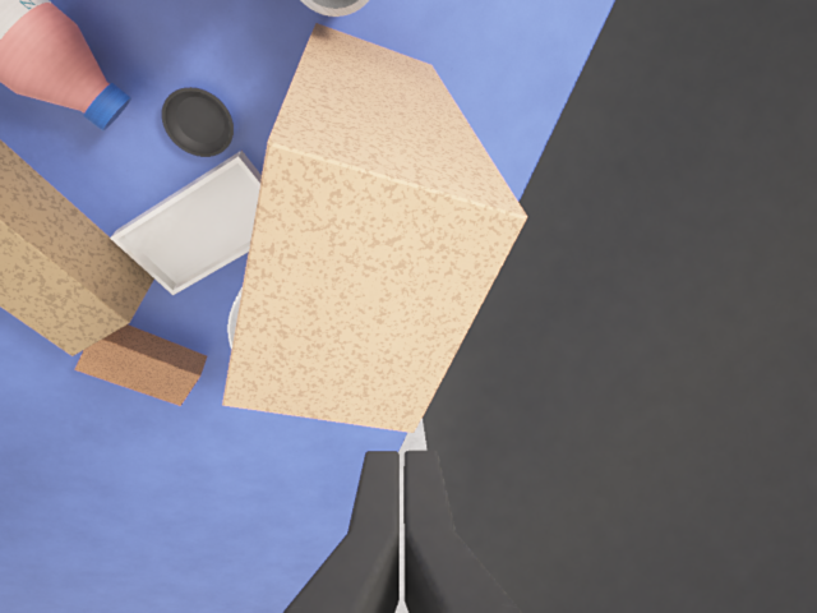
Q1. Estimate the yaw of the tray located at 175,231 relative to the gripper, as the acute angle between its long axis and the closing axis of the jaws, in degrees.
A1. 29

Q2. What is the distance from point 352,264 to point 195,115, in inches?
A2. 10.7

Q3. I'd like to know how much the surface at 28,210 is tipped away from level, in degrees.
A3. 90

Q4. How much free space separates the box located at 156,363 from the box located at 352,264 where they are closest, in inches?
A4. 8.6

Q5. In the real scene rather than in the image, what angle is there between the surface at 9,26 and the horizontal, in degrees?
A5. 31

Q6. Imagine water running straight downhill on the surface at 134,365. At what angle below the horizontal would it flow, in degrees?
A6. 0

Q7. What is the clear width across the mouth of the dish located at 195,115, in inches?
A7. 1.8

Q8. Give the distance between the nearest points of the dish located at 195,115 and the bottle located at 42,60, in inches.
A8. 0.8

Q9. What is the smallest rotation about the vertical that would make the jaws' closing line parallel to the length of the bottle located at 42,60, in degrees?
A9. 48

